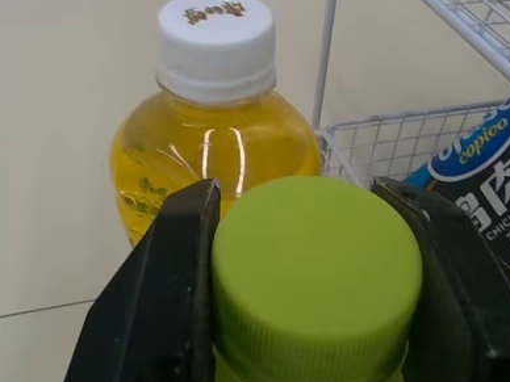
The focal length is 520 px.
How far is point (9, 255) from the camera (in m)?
0.257
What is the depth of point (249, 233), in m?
0.075
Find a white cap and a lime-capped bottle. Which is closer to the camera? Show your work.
White cap: pixel (217, 51), depth: about 11.7 cm
Lime-capped bottle: pixel (316, 271), depth: about 6.9 cm
Depths: 6.9 < 11.7
Closer to the camera: lime-capped bottle
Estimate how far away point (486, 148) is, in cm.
21.1
